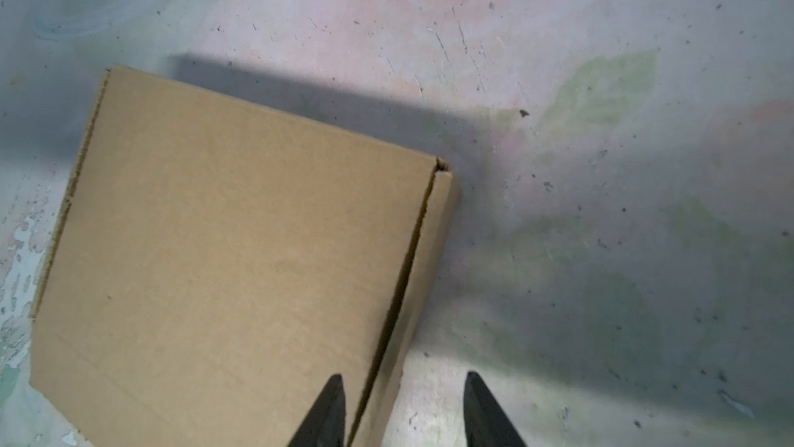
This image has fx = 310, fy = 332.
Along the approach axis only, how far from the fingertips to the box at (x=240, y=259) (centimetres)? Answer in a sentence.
The forward distance from the fingertips along the tool axis to the box at (x=240, y=259) is 4.9 centimetres.

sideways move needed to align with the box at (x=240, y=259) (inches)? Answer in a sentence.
The lateral shift required before the jaws line up with the box at (x=240, y=259) is 2.7 inches to the left.

